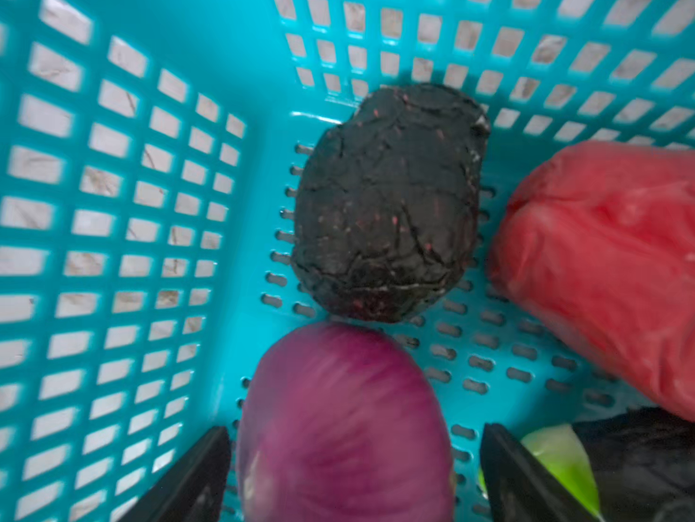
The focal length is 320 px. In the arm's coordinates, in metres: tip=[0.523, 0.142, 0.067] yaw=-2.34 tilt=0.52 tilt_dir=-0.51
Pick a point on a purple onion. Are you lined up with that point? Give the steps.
Purple onion: pixel (347, 436)
Going straight down, the gripper lands at: (353, 441)
Gap right in the picture ~ 0.002 m
Gap up in the picture ~ 0.011 m
Picture right, in the arm's axes = (cos(yaw), sin(yaw)) = (cos(-2.34), sin(-2.34)) = (-0.696, -0.718)
Picture up, in the arm's axes = (-sin(yaw), cos(yaw)) = (0.718, -0.696)
Move = gap right * picture right + gap up * picture up = 0.002 * (-0.696, -0.718) + 0.011 * (0.718, -0.696) = (0.007, -0.009) m
New position = tip + move = (0.523, 0.142) + (0.007, -0.009) = (0.530, 0.133) m
Length of the move = sqrt(0.007**2 + (-0.009)**2) = 0.011 m
Lined up (within 0.02 m)? 0.011 < 0.02, so yes
